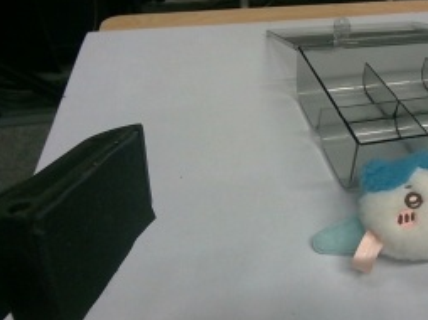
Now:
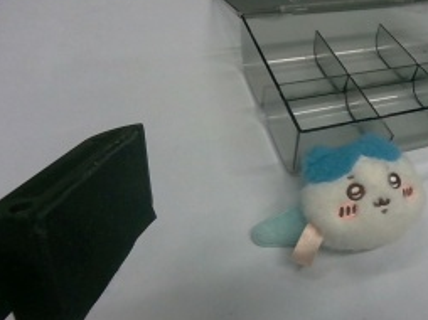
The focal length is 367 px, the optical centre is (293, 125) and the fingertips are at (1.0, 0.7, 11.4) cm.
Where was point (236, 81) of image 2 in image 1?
[291, 108]
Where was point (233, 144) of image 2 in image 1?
[290, 162]
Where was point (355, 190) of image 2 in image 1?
[413, 198]
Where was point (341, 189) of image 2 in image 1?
[399, 197]
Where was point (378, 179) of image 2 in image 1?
out of view
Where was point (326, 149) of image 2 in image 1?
[383, 161]
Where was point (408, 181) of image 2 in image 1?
out of view
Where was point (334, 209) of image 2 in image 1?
[393, 216]
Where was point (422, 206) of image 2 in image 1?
out of view
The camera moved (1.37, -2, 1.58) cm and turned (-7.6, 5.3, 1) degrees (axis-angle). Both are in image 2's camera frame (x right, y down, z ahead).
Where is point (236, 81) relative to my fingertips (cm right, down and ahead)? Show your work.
Match in image 1: (291, 108)
Lens distortion: small
With the camera's turn undone = (291, 108) rotated by (7.6, -5.3, -1) degrees = (256, 59)
Shift in y = 59 - 81 = -22 px
Pixels from centre = 59 - 125 = -66 px
Depth = (focal length * move down - pixels from centre * move ahead) / shift = (367 * (-2) - (-66) * 1.58) / (-22) = (-734 - (-104.28)) / (-22) = -629.72 / (-22) = 28.6 cm
Right of the camera = (x - centre x) * depth / focal length = (236 - 293) * 28.6 / 367 = -4.4 cm
Down from the camera = (y - centre y) * depth / focal length = (81 - 125) * 28.6 / 367 = -3.4 cm
From the fingertips = (right, down, depth) - fingertips = (-4.4, -3.4, 28.6) - (1.0, 0.7, 11.4) = (-5.4, -4.1, 17.2) cm
Between the fingers? no
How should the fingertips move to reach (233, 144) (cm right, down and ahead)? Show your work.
Match in image 1: (290, 162)
Lens distortion: small
With the camera's turn undone = (290, 162) rotated by (7.6, -5.3, -1) degrees = (256, 114)
Shift in y = 114 - 144 = -30 px
Pixels from centre = 114 - 125 = -11 px
Depth = (focal length * move down - pixels from centre * move ahead) / shift = (367 * (-2) - (-11) * 1.58) / (-30) = (-734 - (-17.38)) / (-30) = -716.62 / (-30) = 23.9 cm
Right of the camera = (x - centre x) * depth / focal length = (233 - 293) * 23.9 / 367 = -3.9 cm
Down from the camera = (y - centre y) * depth / focal length = (144 - 125) * 23.9 / 367 = 1.2 cm
From the fingertips = (right, down, depth) - fingertips = (-3.9, 1.2, 23.9) - (1.0, 0.7, 11.4) = (-4.9, 0.5, 12.5) cm
Between the fingers? no
